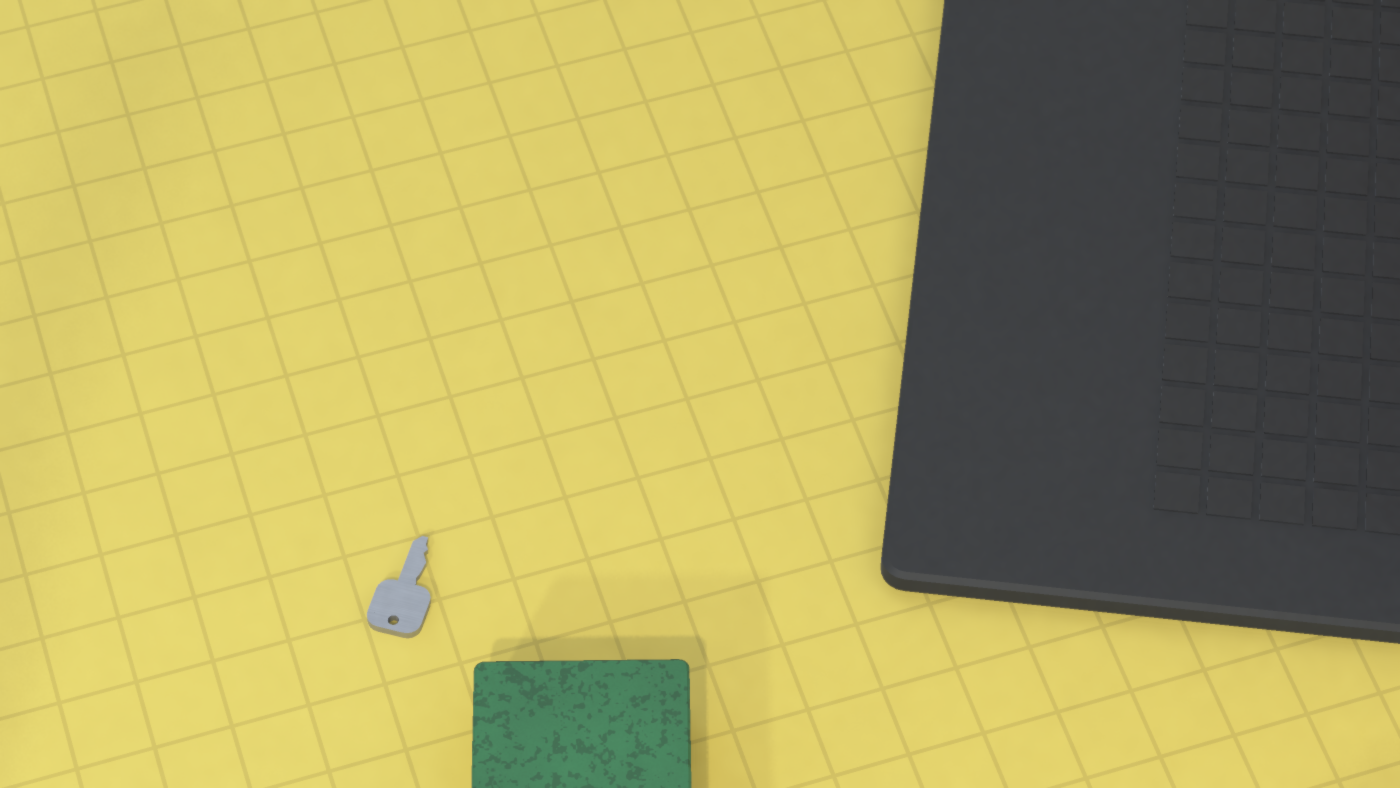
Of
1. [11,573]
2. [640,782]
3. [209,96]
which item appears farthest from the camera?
[209,96]

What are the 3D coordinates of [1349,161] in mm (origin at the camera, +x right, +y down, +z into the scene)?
(249, -89, 1483)

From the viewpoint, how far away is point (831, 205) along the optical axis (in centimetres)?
148.6

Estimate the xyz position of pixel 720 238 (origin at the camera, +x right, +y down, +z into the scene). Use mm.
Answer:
(8, -59, 1477)

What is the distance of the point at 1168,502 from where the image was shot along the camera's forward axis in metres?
1.395

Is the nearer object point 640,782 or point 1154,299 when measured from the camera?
point 640,782

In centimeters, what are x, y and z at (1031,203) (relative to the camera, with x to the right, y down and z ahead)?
(12.6, -7.3, 147.2)

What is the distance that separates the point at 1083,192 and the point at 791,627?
0.218 metres

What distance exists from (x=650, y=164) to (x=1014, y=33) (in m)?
0.154

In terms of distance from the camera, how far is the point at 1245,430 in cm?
141.3

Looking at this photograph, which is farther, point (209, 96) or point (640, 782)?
point (209, 96)

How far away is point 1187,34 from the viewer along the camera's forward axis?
1518 millimetres

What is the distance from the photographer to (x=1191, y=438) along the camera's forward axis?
55.54 inches

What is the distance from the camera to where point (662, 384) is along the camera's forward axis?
1439 mm

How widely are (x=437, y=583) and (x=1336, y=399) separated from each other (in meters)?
0.337

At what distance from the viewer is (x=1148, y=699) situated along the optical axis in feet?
4.475

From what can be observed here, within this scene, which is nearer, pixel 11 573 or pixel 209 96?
pixel 11 573

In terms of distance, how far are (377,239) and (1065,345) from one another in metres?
0.265

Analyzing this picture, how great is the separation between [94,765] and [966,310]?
36.3 cm

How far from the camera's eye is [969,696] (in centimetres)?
136.4

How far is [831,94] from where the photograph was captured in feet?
4.977

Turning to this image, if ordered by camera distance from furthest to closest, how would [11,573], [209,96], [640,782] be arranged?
[209,96], [11,573], [640,782]

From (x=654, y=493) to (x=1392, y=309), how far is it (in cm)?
28.5
